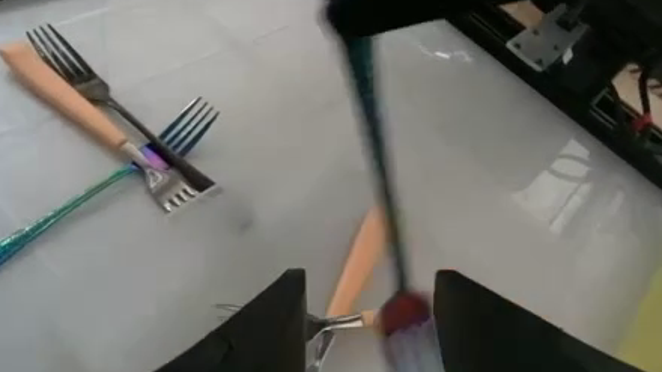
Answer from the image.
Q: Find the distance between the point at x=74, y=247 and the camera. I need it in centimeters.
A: About 29 centimeters
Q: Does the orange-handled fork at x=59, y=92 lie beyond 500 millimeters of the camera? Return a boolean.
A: False
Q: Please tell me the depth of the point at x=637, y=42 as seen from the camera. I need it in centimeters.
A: About 48 centimeters
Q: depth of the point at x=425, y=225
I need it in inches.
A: About 15 inches
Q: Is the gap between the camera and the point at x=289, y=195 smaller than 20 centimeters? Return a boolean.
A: False
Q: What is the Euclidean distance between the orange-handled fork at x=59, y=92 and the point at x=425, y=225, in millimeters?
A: About 280 millimeters
